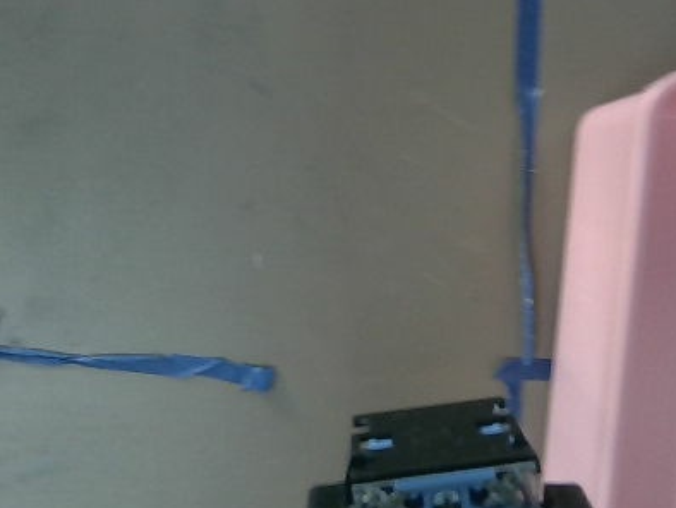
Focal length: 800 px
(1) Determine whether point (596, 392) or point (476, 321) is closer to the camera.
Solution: Point (596, 392).
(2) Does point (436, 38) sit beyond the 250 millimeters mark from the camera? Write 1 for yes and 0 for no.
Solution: 1
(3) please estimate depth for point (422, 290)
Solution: 331 millimeters.
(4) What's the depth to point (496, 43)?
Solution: 311 millimeters.
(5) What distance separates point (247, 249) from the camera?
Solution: 330 millimeters.
